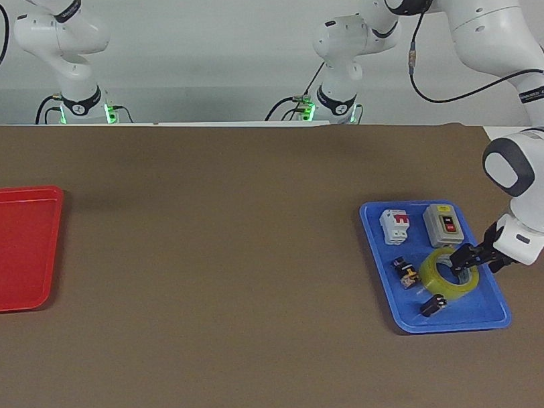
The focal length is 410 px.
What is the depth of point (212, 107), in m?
2.005
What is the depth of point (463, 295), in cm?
92.0
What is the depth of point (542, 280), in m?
0.973
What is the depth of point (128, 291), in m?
0.930
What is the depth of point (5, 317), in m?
0.884
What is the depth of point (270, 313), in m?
0.908
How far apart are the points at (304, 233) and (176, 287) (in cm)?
34.5
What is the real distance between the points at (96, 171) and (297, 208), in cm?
55.7
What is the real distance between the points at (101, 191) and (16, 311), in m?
0.364
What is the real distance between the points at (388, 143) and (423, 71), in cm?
90.3
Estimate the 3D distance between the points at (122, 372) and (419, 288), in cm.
68.1
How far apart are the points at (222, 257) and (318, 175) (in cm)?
37.5
